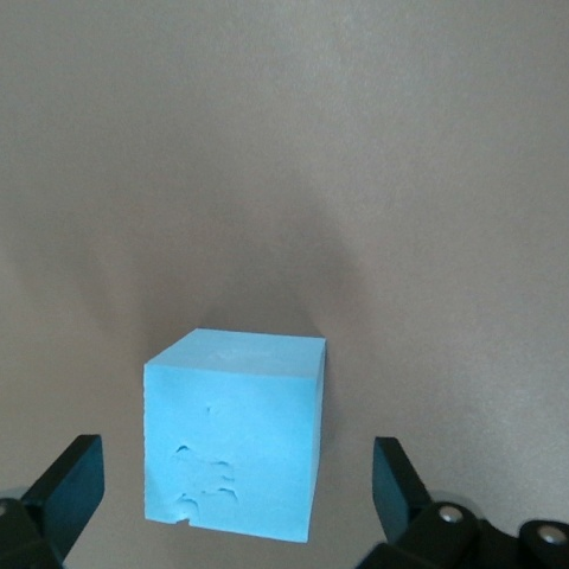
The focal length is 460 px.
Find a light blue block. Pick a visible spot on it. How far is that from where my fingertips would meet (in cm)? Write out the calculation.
Where the fingertips would meet: at (238, 463), depth ~ 16.4 cm
Light blue block: at (232, 397), depth ~ 15.4 cm
Ahead = object depth - fingertip depth = 15.4 - 16.4 = -1.0 cm
Right of the fingertips ~ -0.1 cm
Down from the fingertips ~ -2.6 cm
Straight-line distance = sqrt(ahead**2 + right**2 + down**2) = sqrt((-1.0)**2 + (-0.1)**2 + (-2.6)**2) = 2.8 cm
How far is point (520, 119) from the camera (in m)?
0.182
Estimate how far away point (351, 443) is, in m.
0.211
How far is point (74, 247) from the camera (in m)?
0.225
